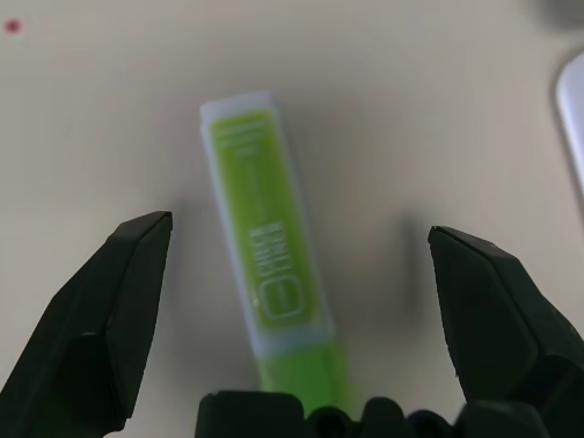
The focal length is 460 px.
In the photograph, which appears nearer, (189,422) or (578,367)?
(578,367)

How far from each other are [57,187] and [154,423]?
82 millimetres

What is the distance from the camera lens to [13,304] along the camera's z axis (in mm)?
142

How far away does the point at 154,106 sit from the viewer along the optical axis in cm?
14.9

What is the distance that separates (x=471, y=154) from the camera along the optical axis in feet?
0.488

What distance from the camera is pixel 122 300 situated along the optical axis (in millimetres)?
84

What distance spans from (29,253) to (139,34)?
81 mm

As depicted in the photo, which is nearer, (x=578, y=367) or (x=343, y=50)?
(x=578, y=367)

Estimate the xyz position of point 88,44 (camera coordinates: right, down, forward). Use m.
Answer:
(-0.069, -0.059, 0.151)

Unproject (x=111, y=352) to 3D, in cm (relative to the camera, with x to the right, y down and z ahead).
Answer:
(-3.1, 2.3, 7.8)

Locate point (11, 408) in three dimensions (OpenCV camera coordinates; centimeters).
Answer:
(-4.0, 2.7, 6.3)

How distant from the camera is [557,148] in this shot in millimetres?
148

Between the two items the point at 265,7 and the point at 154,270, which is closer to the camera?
the point at 154,270

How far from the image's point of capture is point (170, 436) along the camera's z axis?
14.1cm

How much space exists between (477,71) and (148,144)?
0.360ft

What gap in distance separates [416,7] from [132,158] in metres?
0.106

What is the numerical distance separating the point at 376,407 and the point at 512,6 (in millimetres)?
142

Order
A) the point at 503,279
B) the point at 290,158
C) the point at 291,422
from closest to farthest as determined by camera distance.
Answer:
the point at 291,422, the point at 503,279, the point at 290,158

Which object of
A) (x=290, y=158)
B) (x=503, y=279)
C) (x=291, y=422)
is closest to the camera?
(x=291, y=422)

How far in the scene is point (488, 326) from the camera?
9.4 centimetres

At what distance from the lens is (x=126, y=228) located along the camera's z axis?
10.5 cm

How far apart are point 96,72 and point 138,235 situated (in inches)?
3.10

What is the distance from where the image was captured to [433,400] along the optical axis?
0.142 meters
